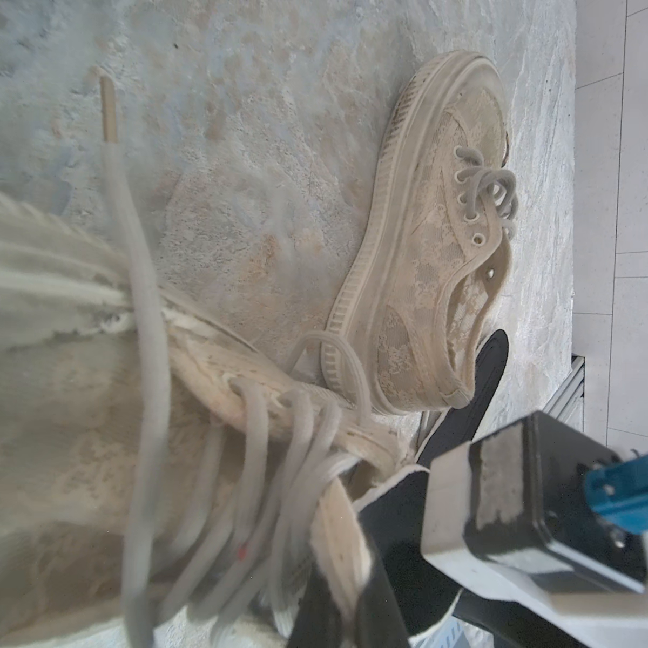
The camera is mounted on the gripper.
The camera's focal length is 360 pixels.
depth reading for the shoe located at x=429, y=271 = 7.8 inches
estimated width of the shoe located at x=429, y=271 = 3.6 inches
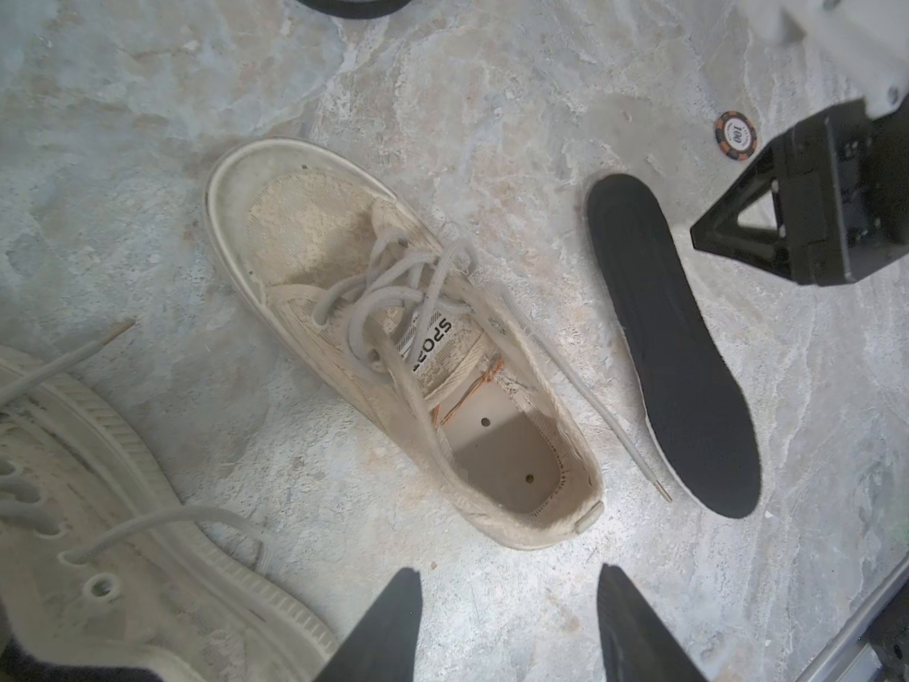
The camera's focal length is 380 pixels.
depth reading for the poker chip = 12.4 inches
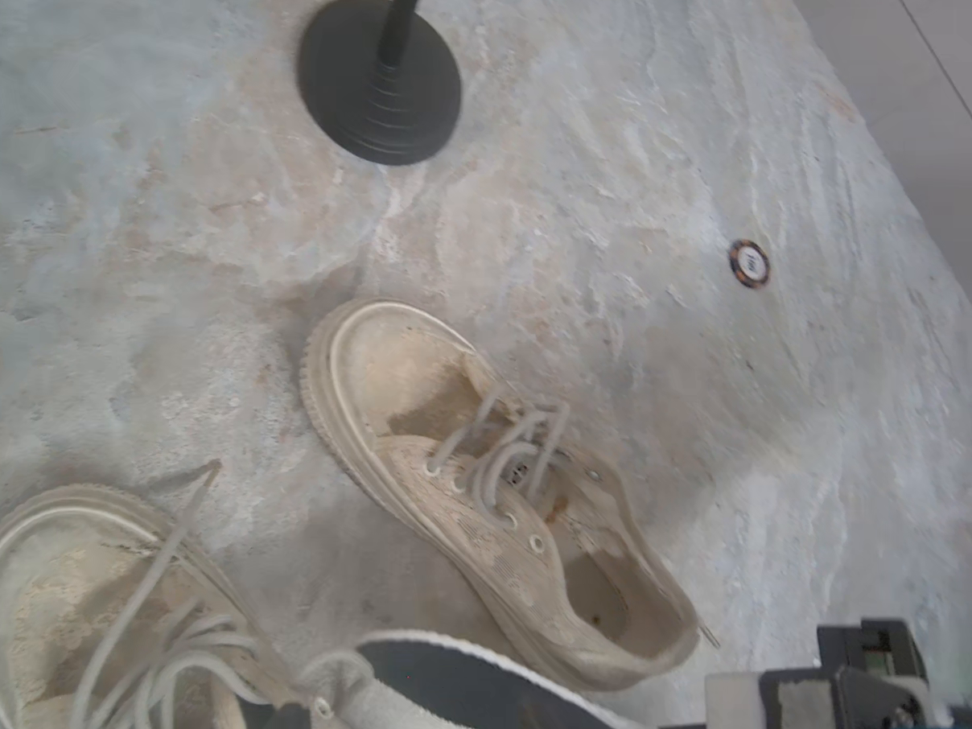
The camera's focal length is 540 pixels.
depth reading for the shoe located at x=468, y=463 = 10.0 inches
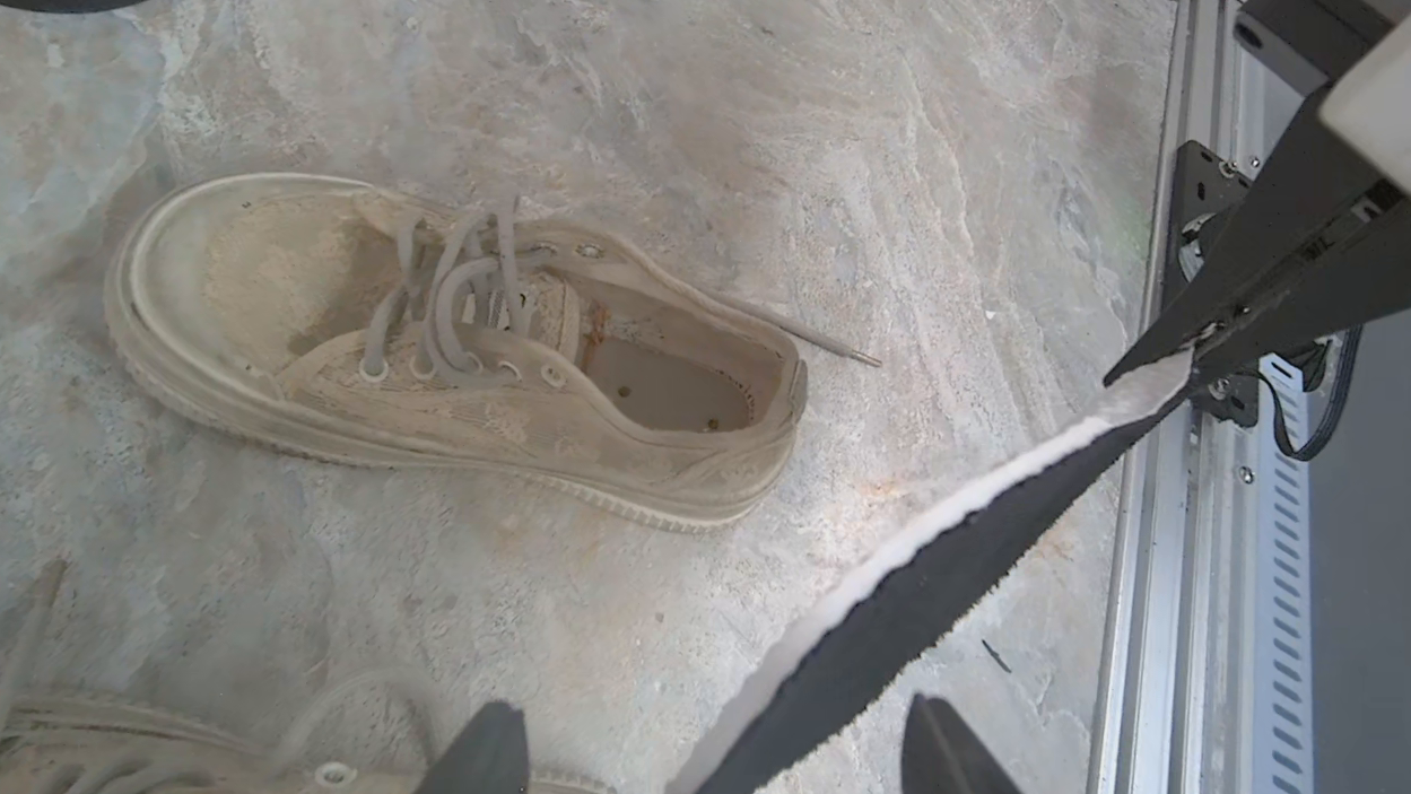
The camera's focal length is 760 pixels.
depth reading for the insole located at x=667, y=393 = 12.0 inches
